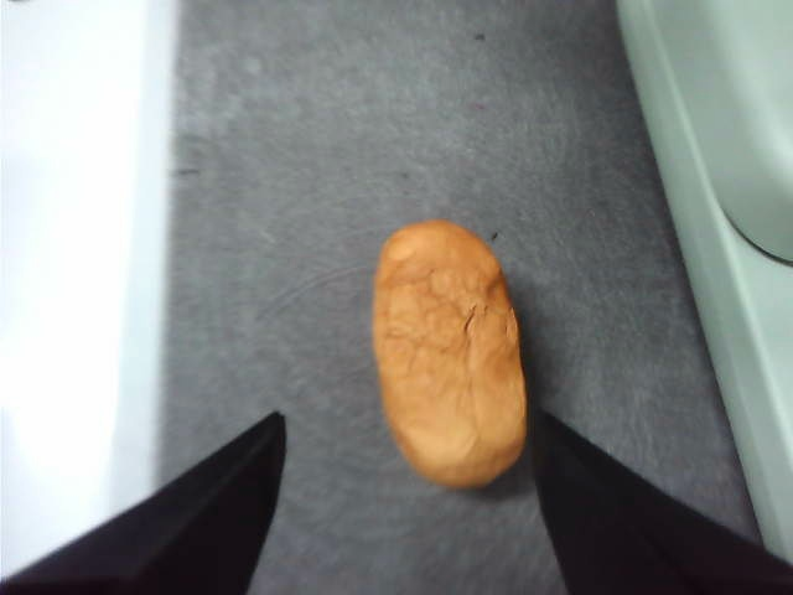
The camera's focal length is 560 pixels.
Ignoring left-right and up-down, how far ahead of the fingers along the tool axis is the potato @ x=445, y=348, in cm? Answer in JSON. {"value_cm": 6}
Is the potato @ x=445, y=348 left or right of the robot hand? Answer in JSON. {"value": "right"}
